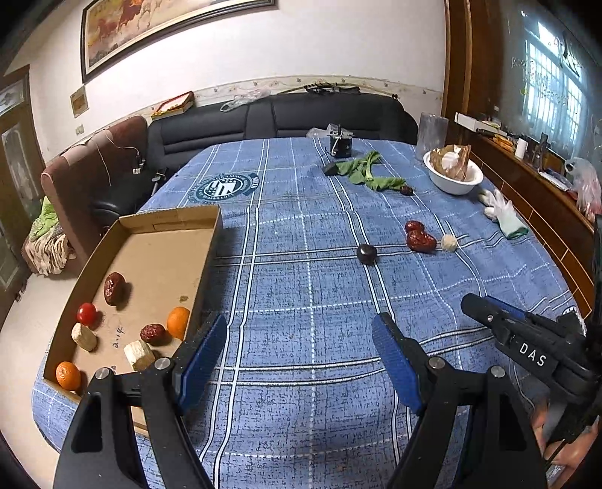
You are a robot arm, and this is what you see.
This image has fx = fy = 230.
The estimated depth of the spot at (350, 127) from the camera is 119.2 centimetres.
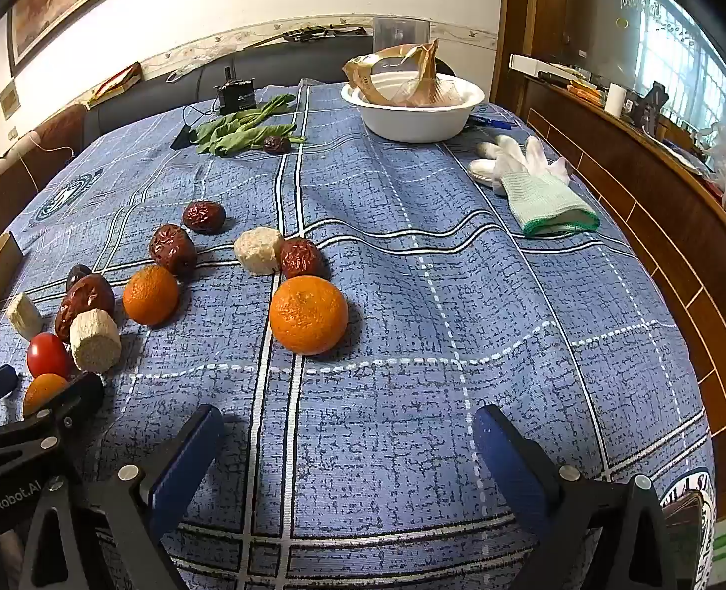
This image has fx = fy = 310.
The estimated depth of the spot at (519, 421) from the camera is 9.9 centimetres.
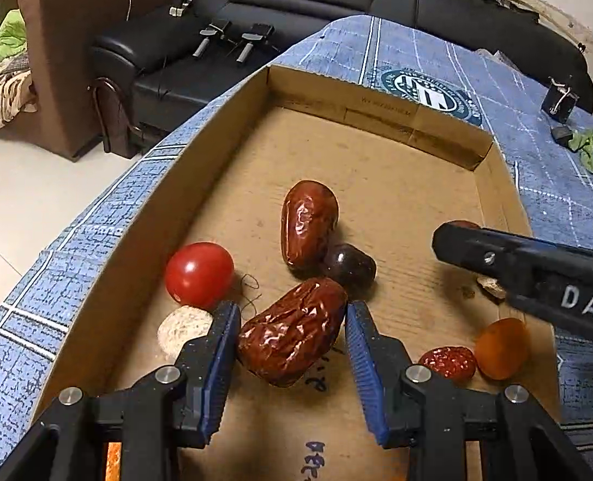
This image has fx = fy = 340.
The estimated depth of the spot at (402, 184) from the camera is 22.8 centimetres.
